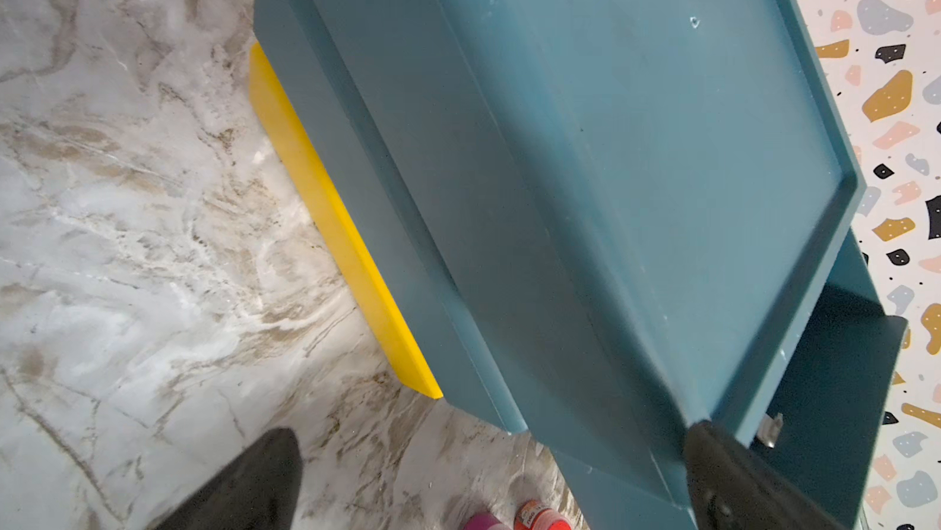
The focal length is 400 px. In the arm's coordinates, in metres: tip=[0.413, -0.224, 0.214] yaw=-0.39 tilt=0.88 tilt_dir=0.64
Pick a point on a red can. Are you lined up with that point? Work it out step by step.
Red can: at (542, 528)
Where the gripper would land if lowered vertically: (328, 370)
Error right in the image ≈ 0.154 m
Error up in the image ≈ -0.109 m
Image right, in the arm's axes = (cos(yaw), sin(yaw)) = (cos(-0.39), sin(-0.39)) = (0.925, -0.380)
Image up, in the arm's axes = (-sin(yaw), cos(yaw)) = (0.380, 0.925)
Move = error right × image right + error up × image up = 0.154 × (0.925, -0.380) + (-0.109) × (0.380, 0.925) = (0.101, -0.159) m
New position = tip + move = (0.413, -0.224) + (0.101, -0.159) = (0.514, -0.383) m
Length of the move = √(0.101² + (-0.159)²) = 0.188 m
Lined up (within 0.02 m)? 0.188 ≥ 0.02, so no
